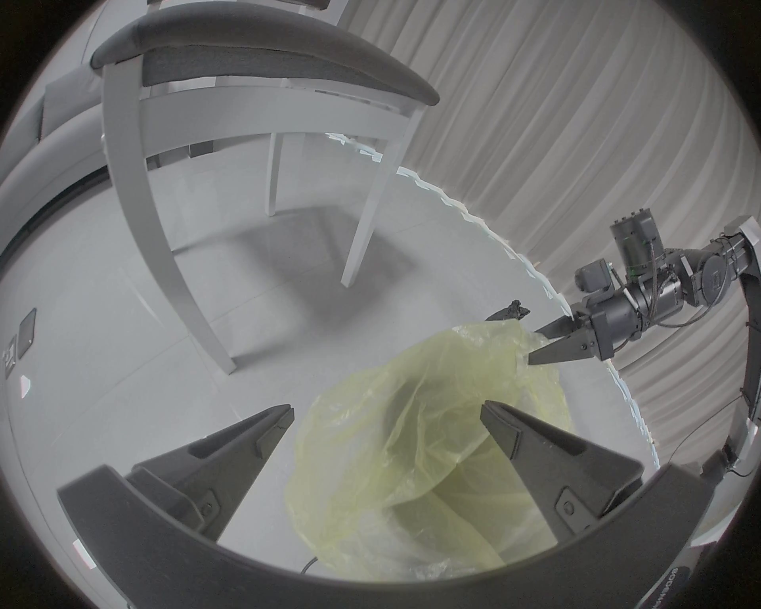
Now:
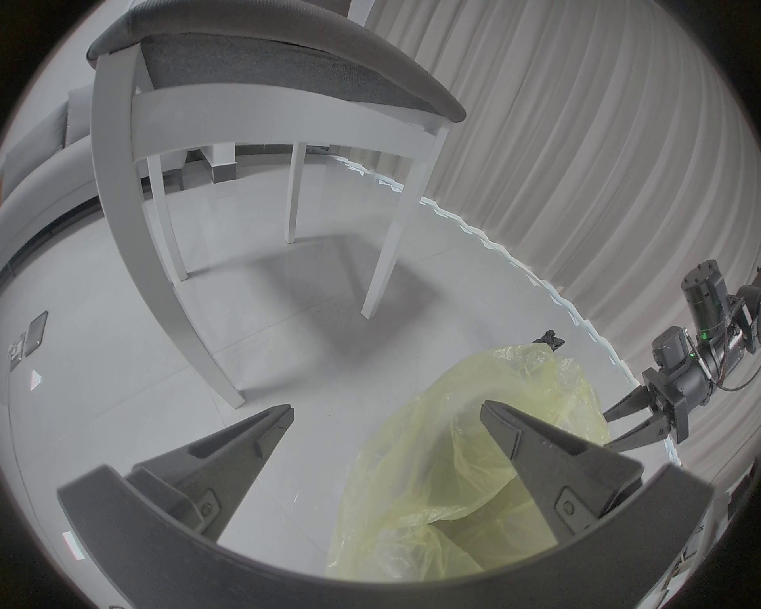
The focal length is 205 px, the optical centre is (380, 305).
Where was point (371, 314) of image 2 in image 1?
[350, 283]
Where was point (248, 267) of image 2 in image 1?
[230, 242]
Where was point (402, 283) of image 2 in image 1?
[379, 253]
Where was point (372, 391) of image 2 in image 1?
[352, 353]
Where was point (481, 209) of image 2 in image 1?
[462, 182]
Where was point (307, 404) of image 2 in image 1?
[295, 370]
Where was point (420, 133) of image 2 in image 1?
[395, 117]
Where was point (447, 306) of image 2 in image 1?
[423, 276]
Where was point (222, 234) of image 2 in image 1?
[202, 210]
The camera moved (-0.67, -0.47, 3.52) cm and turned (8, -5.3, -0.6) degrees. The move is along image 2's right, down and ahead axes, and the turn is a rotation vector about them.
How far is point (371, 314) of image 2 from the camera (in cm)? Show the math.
Match in image 1: (350, 283)
Lens distortion: small
With the camera's turn undone = (350, 283) rotated by (-8, 5.3, 0.6) degrees = (369, 312)
Parallax in x = 369 - 371 = -2 px, too small to triangulate
Estimated depth ≈ 47.7 cm
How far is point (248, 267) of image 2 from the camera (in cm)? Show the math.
Match in image 1: (230, 242)
Lens distortion: too large to triangulate
Estimated depth ≈ 49.0 cm
